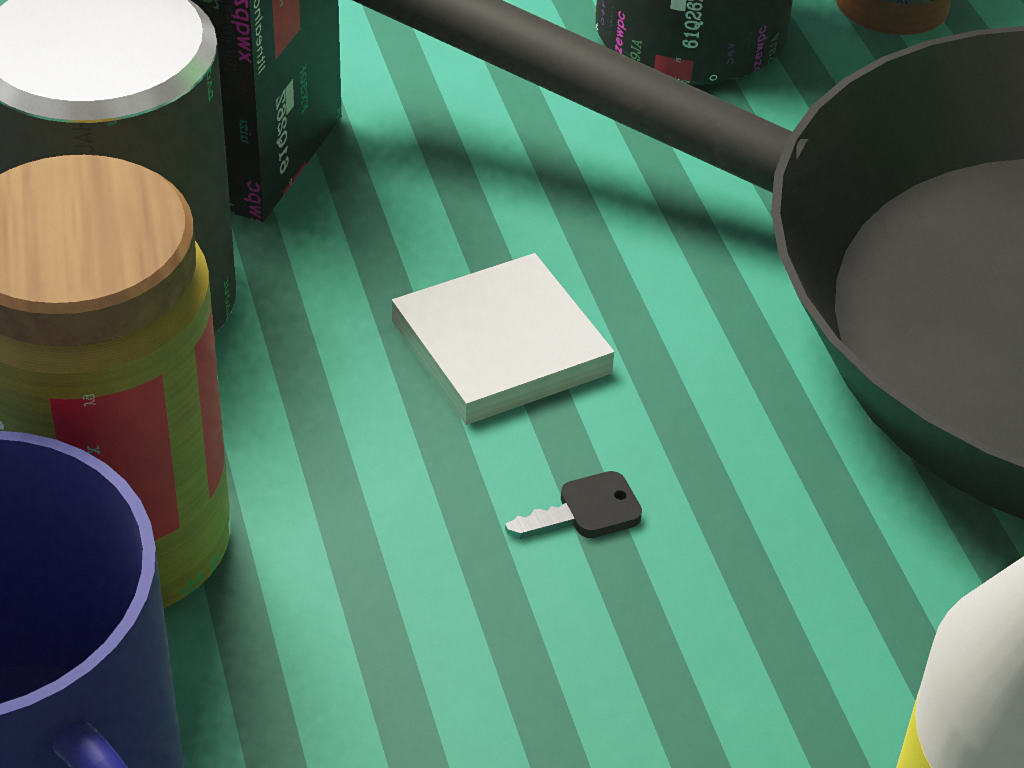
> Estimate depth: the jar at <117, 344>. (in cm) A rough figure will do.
53
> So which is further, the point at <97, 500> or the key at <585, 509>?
key at <585, 509>
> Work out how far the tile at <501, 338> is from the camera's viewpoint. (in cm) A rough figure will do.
68
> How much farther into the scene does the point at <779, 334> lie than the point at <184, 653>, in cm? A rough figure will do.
11
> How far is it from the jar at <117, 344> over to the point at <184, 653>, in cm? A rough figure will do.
11
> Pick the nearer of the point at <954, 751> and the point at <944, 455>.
point at <954, 751>
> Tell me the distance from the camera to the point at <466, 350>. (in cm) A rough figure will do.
67
